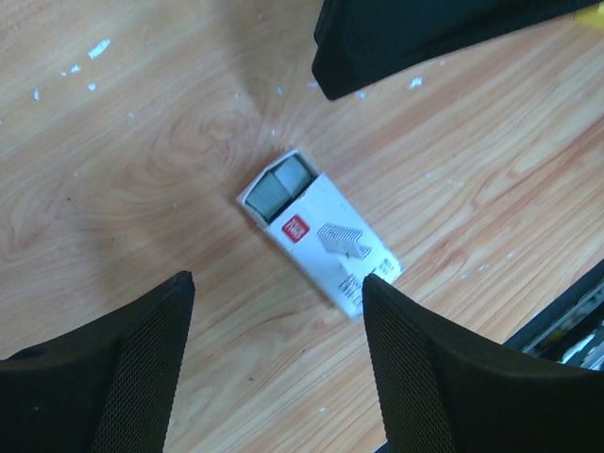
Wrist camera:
Looking through the camera, the staples @ (278, 182) is about 16 cm away.
The white cardboard box @ (338, 247) sits 16 cm from the camera.
The range from the camera to the wooden table @ (12, 189) is 13 cm.
The surface at (507, 340) has a depth from the camera of 22 cm.
Going straight from the white cardboard box @ (338, 247) to the surface at (507, 340) covers 12 cm.
The range from the camera to the surface at (377, 293) is 13 cm.
In this image, the depth of the surface at (534, 201) is roughly 21 cm.
